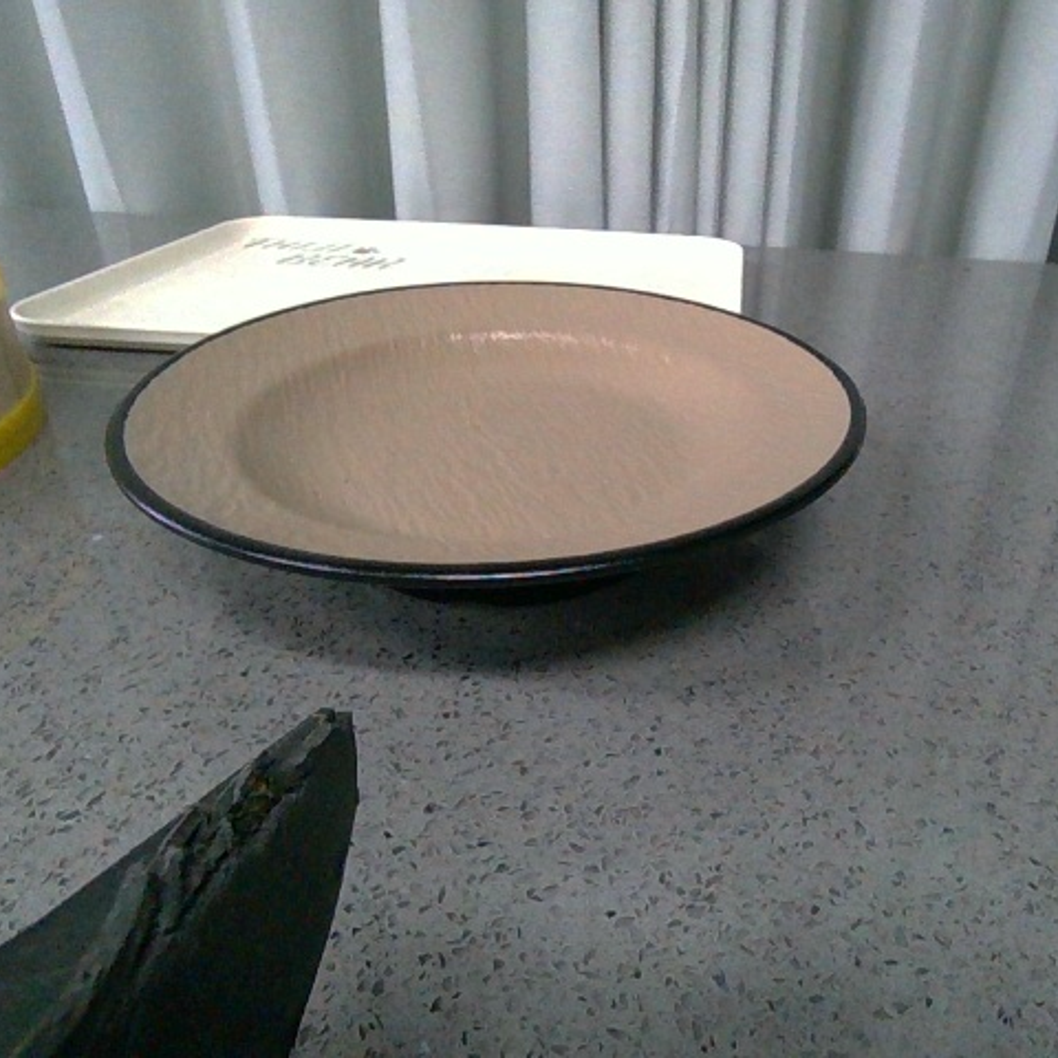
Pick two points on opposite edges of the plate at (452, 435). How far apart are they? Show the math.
Physical size ≈ 20.5 cm
Edge pixels: (109, 436), (862, 436)
Size in pixels = 862 - 109 = 753 px
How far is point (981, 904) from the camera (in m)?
0.171
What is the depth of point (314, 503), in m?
0.254
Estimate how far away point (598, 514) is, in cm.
25.3
